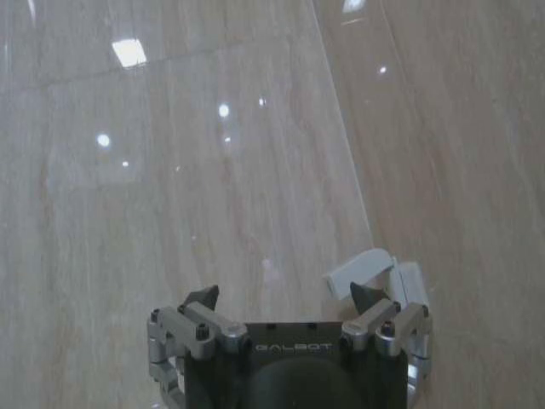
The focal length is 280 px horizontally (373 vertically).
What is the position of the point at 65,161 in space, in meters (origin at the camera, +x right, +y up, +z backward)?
(-0.480, 0.080, -0.630)

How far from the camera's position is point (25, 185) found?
61.4 centimetres

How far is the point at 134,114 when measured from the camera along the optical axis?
2.176 ft

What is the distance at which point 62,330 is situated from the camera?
555 mm

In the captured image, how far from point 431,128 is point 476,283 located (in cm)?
17.8

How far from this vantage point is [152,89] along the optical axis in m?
0.680

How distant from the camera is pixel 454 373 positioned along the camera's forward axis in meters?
0.396

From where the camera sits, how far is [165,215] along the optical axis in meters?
0.615

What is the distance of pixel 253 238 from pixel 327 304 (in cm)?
19.1

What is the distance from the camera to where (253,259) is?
0.599 metres

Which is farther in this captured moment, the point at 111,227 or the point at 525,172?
the point at 111,227

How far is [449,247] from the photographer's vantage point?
41.8cm

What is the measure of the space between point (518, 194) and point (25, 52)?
100.6cm

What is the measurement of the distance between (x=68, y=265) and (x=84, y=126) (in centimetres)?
24.7

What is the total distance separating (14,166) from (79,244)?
0.699ft

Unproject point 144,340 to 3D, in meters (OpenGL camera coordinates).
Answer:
(-0.262, -0.202, -0.555)

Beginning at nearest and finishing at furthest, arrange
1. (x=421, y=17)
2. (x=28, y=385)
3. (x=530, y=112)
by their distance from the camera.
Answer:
1. (x=530, y=112)
2. (x=421, y=17)
3. (x=28, y=385)

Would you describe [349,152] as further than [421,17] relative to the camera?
Yes

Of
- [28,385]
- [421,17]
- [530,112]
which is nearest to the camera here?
[530,112]

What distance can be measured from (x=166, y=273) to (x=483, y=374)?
1.869 ft

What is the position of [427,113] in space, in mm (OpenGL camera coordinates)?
(234, 107, -415)

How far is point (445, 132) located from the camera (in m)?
0.387

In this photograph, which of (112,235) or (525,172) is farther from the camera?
(112,235)
